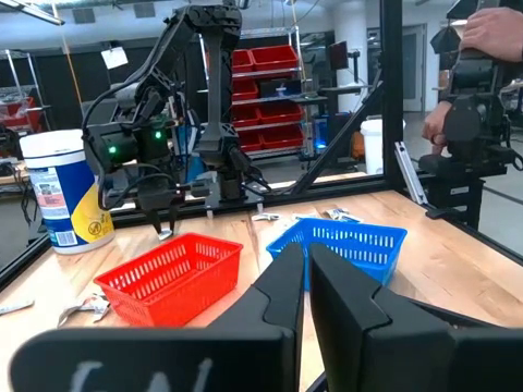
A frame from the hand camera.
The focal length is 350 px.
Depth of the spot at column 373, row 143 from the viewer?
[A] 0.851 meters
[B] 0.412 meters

A

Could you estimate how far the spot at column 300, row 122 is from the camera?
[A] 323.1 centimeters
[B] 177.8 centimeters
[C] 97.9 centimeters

A

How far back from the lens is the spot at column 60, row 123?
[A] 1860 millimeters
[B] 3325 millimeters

B

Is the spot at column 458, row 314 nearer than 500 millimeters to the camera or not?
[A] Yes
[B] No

A

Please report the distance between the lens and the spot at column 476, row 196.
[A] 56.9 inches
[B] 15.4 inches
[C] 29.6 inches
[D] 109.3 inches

C

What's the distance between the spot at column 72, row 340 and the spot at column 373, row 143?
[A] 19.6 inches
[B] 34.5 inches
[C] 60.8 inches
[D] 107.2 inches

B

